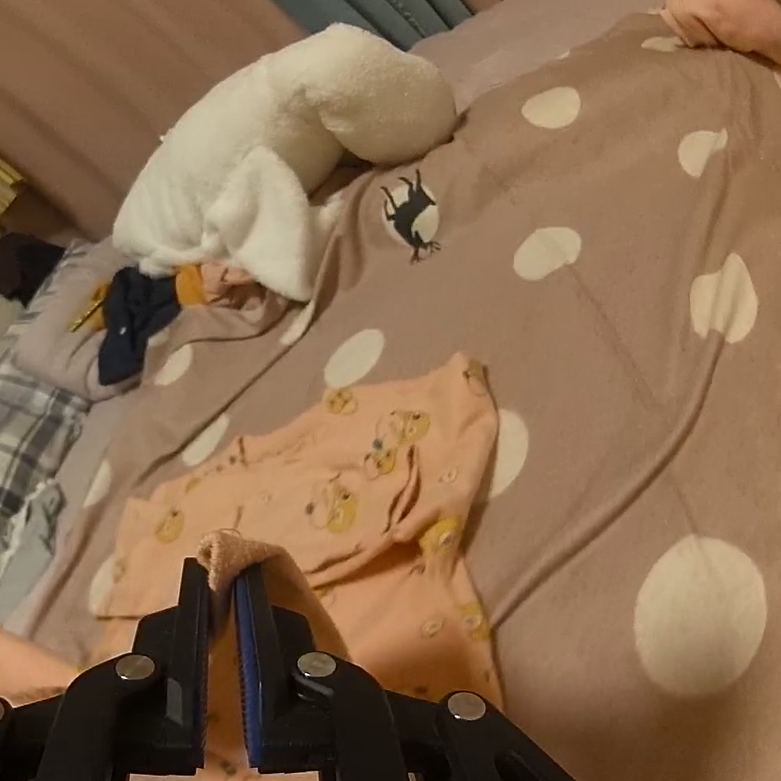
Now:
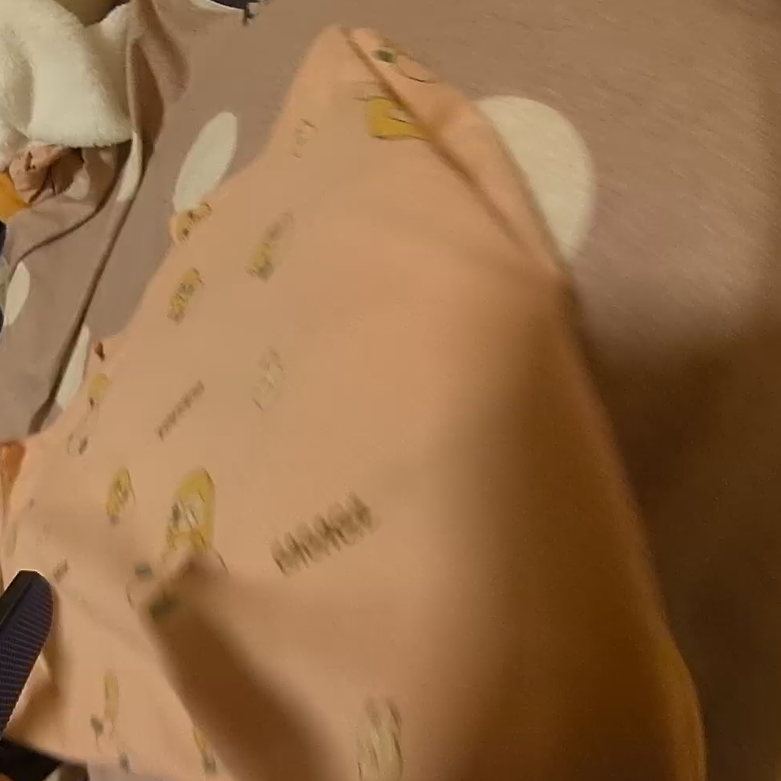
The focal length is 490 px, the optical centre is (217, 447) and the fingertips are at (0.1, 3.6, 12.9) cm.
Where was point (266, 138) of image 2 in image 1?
[402, 374]
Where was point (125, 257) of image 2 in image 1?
[276, 385]
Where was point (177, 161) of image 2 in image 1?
[335, 343]
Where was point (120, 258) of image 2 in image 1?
[270, 383]
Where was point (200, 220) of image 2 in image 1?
[345, 403]
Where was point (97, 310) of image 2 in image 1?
[239, 409]
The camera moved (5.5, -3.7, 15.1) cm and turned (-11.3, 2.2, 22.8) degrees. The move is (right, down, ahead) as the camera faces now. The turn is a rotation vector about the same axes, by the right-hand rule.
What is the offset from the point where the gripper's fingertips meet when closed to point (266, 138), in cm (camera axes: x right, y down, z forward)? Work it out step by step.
In image 1: (402, 374)
Lens distortion: too large to triangulate
Estimated depth ≈ 18.1 cm
Right of the camera ≈ 2.1 cm
Down from the camera ≈ -13.4 cm
Offset = (right, down, depth) - fingertips = (2.1, -13.4, 18.1) - (0.1, 3.6, 12.9) = (2.0, -17.0, 5.2) cm
Between the fingers? no
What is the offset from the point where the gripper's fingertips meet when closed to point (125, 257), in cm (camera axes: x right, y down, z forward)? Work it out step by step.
In image 1: (276, 385)
Lens distortion: too large to triangulate
Estimated depth ≈ 30.6 cm
Right of the camera ≈ -6.1 cm
Down from the camera ≈ -12.6 cm
Offset = (right, down, depth) - fingertips = (-6.1, -12.6, 30.6) - (0.1, 3.6, 12.9) = (-6.2, -16.2, 17.7) cm
Between the fingers? no
